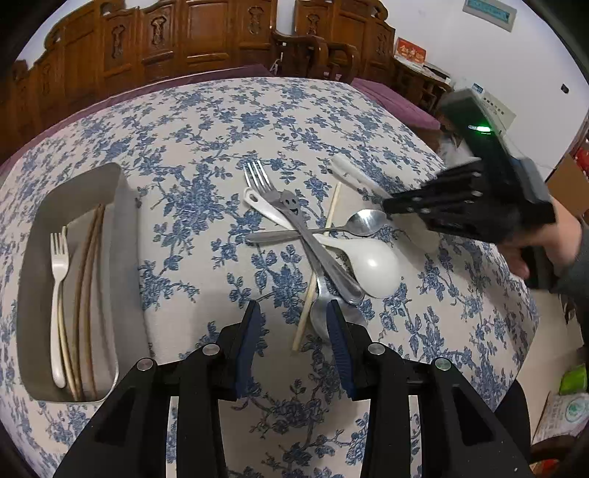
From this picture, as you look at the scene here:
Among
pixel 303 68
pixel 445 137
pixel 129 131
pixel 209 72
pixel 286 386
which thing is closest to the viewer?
pixel 286 386

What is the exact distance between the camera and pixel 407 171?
316 millimetres

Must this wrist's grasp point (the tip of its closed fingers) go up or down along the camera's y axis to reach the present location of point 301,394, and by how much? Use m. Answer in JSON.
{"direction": "down", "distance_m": 0.069}

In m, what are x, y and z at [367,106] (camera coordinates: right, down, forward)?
(0.181, -0.358, 0.459)

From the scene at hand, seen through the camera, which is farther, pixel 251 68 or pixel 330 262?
pixel 251 68

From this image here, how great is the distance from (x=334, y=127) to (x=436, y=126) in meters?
0.92

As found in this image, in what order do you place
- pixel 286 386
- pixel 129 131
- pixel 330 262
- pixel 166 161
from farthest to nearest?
pixel 129 131, pixel 166 161, pixel 330 262, pixel 286 386

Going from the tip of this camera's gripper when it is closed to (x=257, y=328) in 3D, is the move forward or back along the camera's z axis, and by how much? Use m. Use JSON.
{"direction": "back", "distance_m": 0.023}

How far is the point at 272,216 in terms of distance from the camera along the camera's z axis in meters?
0.22

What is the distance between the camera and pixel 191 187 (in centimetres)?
22.4

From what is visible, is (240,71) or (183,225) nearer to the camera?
(183,225)

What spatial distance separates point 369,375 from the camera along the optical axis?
6.8 cm

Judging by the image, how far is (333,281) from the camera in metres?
0.19

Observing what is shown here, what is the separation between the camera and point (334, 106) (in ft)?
1.35

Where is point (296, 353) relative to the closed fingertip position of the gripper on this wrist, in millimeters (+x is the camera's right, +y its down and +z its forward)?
(2, 42, 25)

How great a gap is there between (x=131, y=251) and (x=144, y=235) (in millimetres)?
30

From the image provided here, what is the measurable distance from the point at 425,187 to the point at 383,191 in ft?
0.17

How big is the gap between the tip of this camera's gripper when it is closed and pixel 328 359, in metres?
0.06

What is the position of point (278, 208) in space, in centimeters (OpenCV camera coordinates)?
(-1.5, -4.2, 22.2)

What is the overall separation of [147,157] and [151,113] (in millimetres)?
171

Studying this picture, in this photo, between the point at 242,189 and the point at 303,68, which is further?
the point at 303,68

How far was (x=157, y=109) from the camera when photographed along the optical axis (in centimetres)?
32.2

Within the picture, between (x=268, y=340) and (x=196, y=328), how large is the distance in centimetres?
5.6

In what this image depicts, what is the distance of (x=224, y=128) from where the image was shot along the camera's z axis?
29.6 cm

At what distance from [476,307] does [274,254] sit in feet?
0.81

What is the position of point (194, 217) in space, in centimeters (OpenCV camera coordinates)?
(-9.7, -3.2, 20.4)

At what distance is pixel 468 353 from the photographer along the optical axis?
17.0 cm
